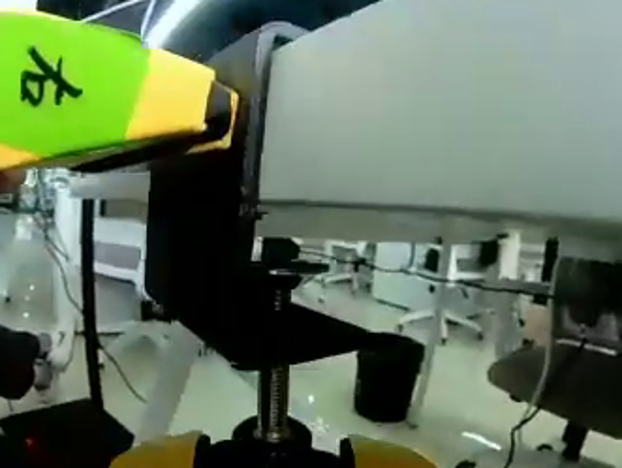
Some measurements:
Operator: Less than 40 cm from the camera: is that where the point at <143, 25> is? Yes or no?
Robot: no
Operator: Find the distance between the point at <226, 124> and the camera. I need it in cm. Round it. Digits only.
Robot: 5
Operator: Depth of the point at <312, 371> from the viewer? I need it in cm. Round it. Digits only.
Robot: 174
